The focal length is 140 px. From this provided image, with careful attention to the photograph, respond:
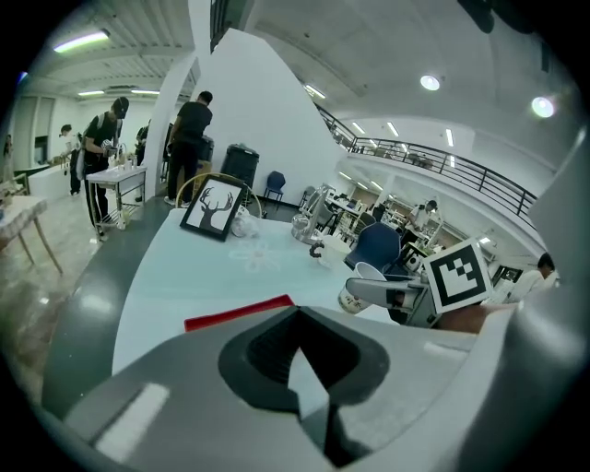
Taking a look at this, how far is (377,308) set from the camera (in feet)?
1.188

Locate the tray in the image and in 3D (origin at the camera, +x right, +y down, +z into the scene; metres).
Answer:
(237, 312), at (-0.104, 0.131, 0.218)

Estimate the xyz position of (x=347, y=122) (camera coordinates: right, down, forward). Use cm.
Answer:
(187.6, -429.0, 411.5)

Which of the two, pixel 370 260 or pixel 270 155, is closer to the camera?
pixel 370 260

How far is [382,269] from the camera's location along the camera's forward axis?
4.086ft

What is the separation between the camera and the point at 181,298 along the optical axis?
196 mm

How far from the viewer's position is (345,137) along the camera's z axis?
433.9cm

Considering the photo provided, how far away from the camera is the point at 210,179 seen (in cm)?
41.4

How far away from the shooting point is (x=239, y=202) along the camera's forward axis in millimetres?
421

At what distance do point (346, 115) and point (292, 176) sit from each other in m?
3.387

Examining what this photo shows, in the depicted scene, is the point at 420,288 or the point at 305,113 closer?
the point at 420,288

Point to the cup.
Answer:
(348,300)

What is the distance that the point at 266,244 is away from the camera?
1.508 feet

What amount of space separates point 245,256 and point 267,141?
3111mm

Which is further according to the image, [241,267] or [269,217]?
[269,217]

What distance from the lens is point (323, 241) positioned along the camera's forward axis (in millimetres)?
445

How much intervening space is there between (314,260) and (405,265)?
10.348 ft

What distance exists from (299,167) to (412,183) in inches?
133.23

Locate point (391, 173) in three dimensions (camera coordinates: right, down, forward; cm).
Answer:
(283.4, -191.6, 347.7)
